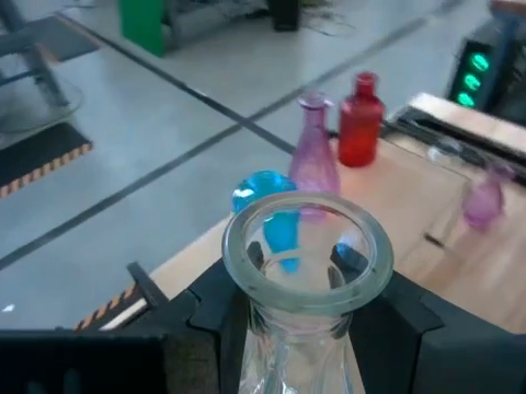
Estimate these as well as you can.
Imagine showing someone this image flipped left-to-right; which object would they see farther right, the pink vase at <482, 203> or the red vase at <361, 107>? The red vase
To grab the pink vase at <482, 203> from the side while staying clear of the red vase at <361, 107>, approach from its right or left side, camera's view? Right
